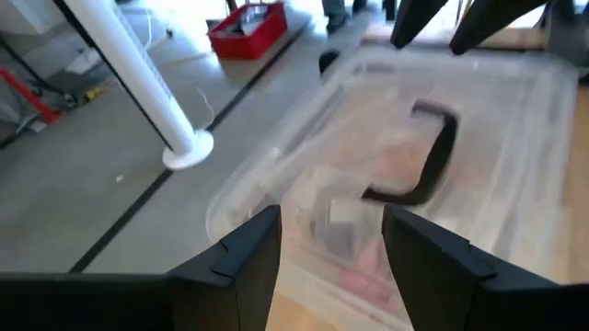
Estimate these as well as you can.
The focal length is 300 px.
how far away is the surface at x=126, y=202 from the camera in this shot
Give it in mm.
Roughly 1549 mm.
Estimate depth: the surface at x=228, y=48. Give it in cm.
Roughly 227.4 cm.
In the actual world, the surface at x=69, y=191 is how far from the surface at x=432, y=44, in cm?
Roughly 200.7 cm.
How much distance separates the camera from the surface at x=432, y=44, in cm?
Roughly 55.4 cm.
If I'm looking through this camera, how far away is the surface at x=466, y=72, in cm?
Roughly 49.5 cm.
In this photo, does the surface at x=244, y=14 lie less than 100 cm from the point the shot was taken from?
Nope.
